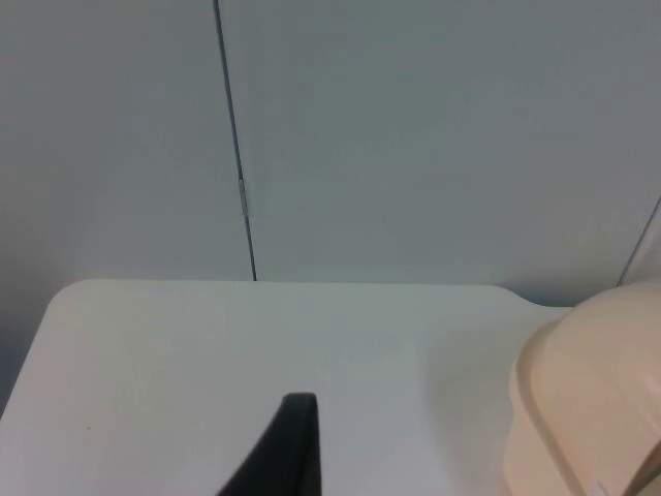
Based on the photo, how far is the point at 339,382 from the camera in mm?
619

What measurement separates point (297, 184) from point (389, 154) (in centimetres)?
9.2

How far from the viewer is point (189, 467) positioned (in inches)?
21.83

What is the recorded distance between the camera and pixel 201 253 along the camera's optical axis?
0.674 metres

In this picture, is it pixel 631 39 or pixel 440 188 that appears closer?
pixel 631 39

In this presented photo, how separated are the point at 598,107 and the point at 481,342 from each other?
25.4 centimetres

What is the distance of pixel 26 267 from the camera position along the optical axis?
69.1cm

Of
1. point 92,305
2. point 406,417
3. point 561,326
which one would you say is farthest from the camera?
point 92,305

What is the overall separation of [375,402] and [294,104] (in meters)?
0.284

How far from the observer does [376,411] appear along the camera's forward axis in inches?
23.45

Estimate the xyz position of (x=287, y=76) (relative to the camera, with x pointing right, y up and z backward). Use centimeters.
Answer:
(-3.8, 14.7, -51.3)

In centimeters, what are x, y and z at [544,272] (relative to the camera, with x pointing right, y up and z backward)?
(22.8, -1.4, -69.0)

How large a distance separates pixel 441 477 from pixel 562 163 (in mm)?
300

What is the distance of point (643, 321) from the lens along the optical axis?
0.385m

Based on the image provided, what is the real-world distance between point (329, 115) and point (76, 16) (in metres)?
0.207

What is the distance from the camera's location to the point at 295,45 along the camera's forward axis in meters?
0.492

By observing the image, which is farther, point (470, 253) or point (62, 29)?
point (470, 253)

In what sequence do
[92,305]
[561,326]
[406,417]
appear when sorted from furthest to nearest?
[92,305] > [406,417] > [561,326]

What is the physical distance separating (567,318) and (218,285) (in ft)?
1.295

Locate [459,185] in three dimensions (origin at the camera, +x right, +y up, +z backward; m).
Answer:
(0.118, 0.070, -0.600)

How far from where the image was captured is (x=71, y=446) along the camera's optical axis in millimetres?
568

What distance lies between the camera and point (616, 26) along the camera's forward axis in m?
0.481

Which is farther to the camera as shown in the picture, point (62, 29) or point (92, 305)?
point (92, 305)
